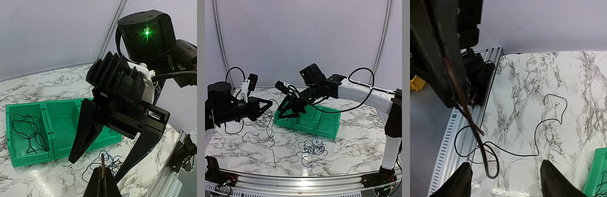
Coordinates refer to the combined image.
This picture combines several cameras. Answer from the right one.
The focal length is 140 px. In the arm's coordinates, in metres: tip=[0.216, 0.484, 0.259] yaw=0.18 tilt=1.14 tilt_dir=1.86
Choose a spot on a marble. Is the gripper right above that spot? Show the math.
Marble: at (517, 172)
Going straight down, the gripper lands at: (531, 184)
Error right in the picture: about -0.033 m
Error up in the picture: about 0.031 m
Picture right, in the arm's axes = (cos(yaw), sin(yaw)) = (cos(0.18), sin(0.18)) = (0.984, 0.179)
Picture up, in the arm's axes = (-sin(yaw), cos(yaw)) = (-0.179, 0.984)
Move = error right * picture right + error up * picture up = -0.033 * (0.984, 0.179) + 0.031 * (-0.179, 0.984) = (-0.038, 0.025) m
New position = tip + move = (0.216, 0.484) + (-0.038, 0.025) = (0.178, 0.509) m
Length of the move = sqrt((-0.038)^2 + 0.025^2) = 0.045 m
Lined up (within 0.02 m)? 0.045 >= 0.02, so no
